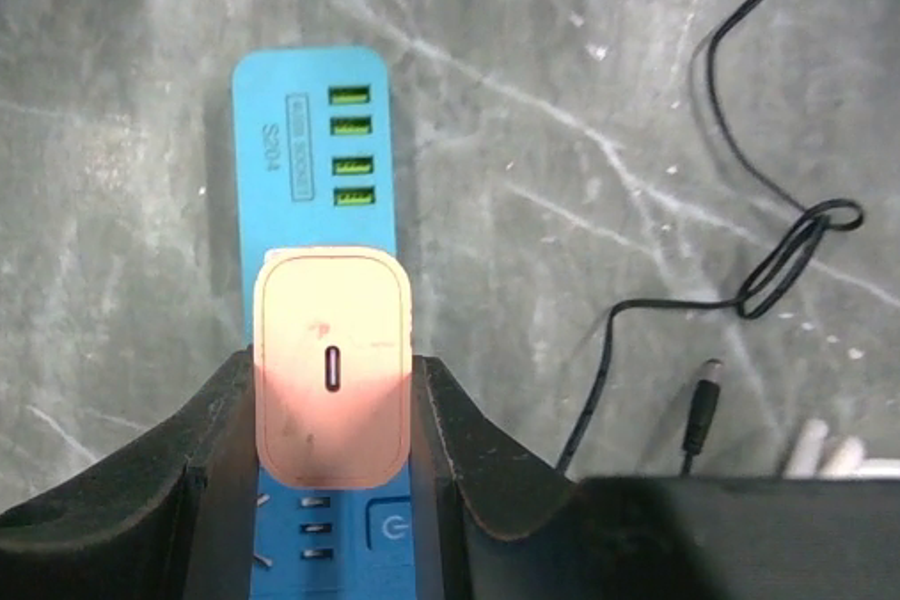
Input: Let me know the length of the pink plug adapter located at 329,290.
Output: 4.2 cm
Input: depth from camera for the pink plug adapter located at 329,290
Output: 13.4 cm
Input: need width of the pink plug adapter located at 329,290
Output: 2.7 cm
